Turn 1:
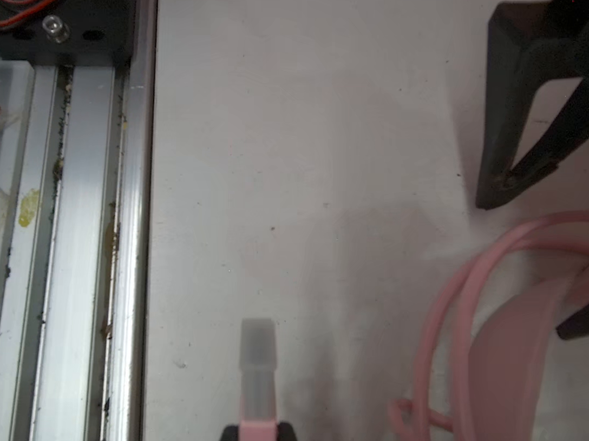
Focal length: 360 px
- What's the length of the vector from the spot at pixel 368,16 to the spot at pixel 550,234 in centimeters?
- 15 cm.
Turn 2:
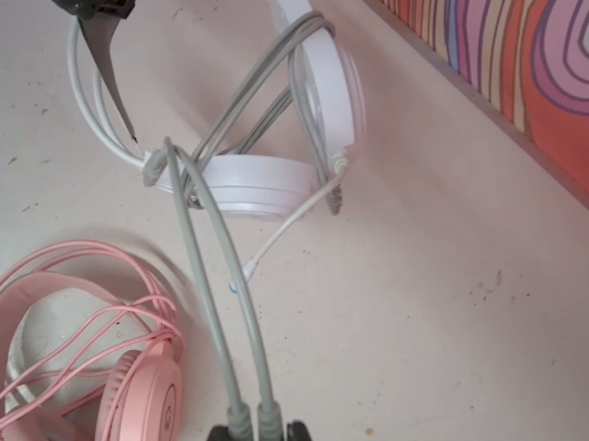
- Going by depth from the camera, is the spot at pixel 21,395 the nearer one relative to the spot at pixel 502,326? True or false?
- True.
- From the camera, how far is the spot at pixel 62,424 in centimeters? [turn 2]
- 31 cm.
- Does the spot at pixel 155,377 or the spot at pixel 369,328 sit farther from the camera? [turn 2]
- The spot at pixel 369,328.
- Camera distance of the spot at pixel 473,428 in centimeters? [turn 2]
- 40 cm.
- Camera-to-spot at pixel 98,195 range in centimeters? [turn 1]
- 17 cm.
